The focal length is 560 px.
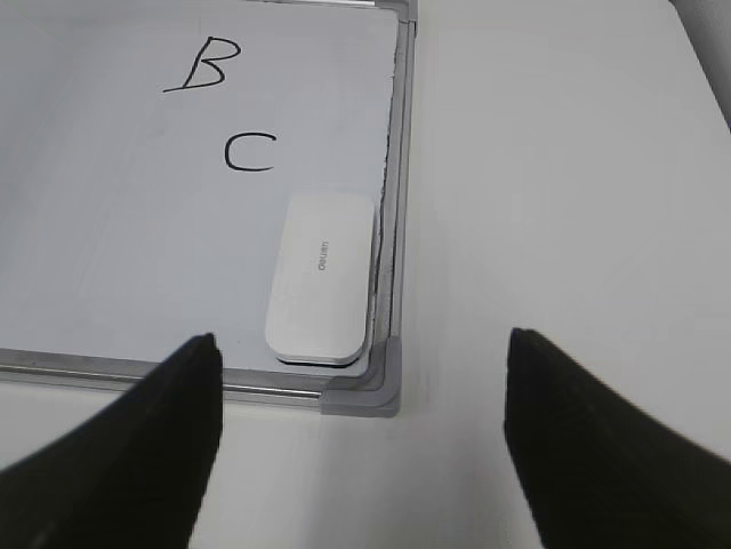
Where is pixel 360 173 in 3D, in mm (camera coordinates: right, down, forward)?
(-6, -63, 441)

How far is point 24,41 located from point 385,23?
0.35 metres

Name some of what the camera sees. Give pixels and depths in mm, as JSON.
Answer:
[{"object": "eraser", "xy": [321, 278], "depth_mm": 361}, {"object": "white table", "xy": [548, 206], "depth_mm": 436}]

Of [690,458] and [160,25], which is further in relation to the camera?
[160,25]

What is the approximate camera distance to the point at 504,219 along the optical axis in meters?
0.43

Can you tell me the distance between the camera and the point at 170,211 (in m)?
0.42

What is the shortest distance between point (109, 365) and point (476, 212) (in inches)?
10.85

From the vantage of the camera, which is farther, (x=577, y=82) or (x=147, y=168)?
(x=577, y=82)

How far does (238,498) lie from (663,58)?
0.54 meters

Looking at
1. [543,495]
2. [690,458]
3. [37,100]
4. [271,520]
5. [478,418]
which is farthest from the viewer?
[37,100]

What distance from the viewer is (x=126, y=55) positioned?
1.743ft

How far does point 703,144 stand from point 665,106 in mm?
52

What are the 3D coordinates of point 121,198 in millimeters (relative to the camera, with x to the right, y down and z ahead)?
(-187, -42, 427)

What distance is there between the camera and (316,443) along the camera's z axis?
1.071ft

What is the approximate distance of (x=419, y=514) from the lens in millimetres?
305

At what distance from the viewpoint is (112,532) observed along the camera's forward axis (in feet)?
0.23

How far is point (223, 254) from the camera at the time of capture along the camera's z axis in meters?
0.40

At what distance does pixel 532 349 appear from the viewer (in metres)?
0.11
